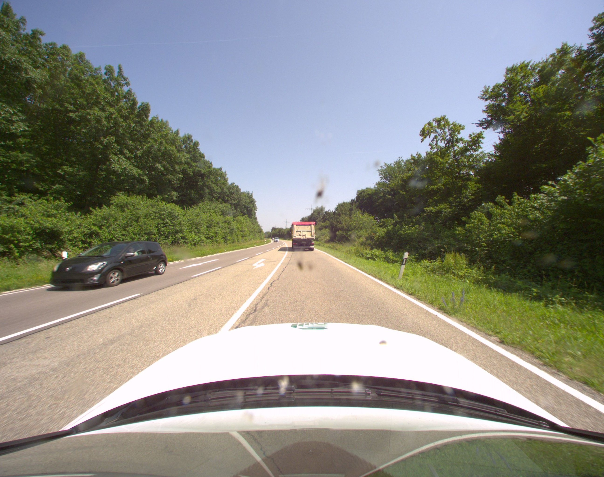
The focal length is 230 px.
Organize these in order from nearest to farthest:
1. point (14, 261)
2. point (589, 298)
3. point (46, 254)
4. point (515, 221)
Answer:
point (589, 298), point (515, 221), point (14, 261), point (46, 254)

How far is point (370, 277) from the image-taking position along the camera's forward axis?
8.73 m

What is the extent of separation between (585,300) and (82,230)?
2213 centimetres

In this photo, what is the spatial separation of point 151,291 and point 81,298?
146cm

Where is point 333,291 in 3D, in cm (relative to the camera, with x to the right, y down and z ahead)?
(77, 153, 638)

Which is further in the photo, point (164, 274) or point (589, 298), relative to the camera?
point (164, 274)

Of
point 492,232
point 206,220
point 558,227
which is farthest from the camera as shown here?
point 206,220

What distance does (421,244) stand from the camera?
1490 centimetres

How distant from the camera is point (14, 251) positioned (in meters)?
11.0

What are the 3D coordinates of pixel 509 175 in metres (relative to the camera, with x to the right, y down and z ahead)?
(13.92, -4.19, 15.50)

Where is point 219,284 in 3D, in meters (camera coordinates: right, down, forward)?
(-2.88, 1.56, 7.48)

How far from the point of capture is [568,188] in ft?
21.3

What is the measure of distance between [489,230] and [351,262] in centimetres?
671

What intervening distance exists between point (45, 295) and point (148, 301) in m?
3.41

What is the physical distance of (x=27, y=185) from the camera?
22.7 meters

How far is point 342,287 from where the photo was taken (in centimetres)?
700

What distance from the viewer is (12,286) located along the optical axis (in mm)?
7090

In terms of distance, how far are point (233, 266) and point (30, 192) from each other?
89.9 ft

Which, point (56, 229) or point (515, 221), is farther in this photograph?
point (56, 229)

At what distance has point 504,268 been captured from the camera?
29.0ft

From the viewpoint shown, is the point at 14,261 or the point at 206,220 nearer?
the point at 14,261

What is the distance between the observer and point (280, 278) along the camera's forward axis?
337 inches

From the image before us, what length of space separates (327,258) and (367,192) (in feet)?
151
